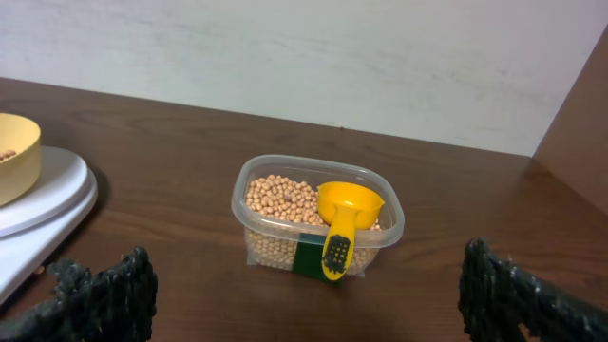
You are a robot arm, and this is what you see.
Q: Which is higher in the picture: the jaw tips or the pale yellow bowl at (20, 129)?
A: the pale yellow bowl at (20, 129)
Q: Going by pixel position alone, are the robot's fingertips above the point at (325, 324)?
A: yes
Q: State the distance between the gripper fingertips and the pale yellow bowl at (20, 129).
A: 35.2 cm
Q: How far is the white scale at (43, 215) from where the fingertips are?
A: 28.0 cm
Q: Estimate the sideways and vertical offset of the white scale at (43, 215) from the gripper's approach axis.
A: left 22.4 cm / down 7.5 cm
